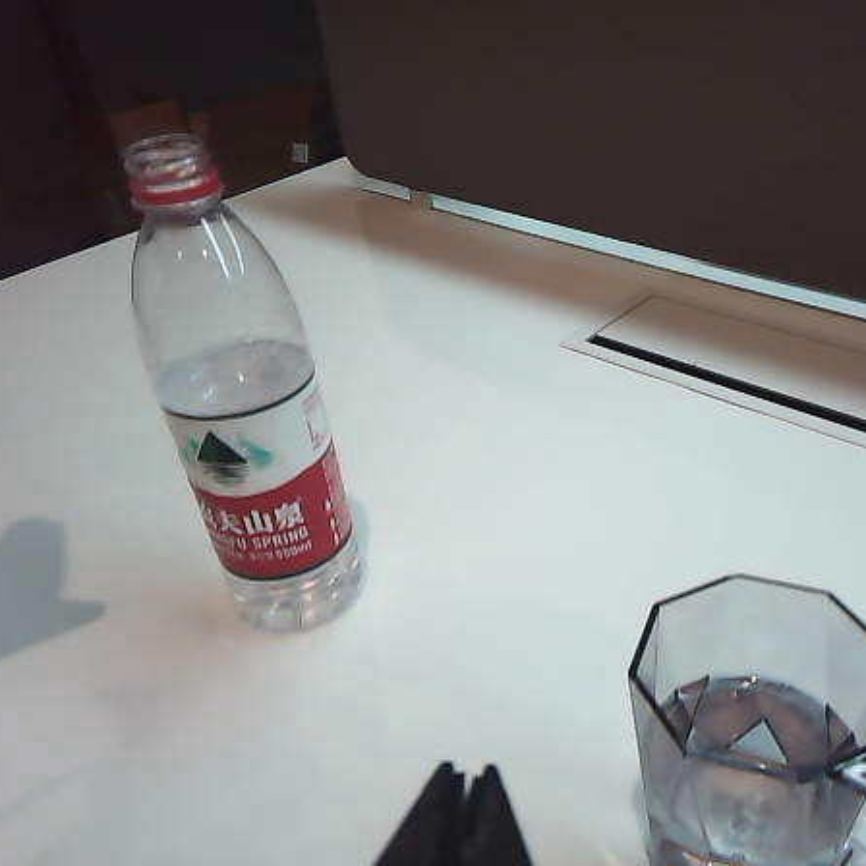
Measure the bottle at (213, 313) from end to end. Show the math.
Physical size ~ 22.5 cm
Endpoints: (155, 138), (316, 622)
Size in the image = sqrt((316 - 155)**2 + (622 - 138)**2) = 510 px
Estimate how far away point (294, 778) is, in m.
0.364
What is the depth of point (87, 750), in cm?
37.9
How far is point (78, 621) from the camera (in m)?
0.442
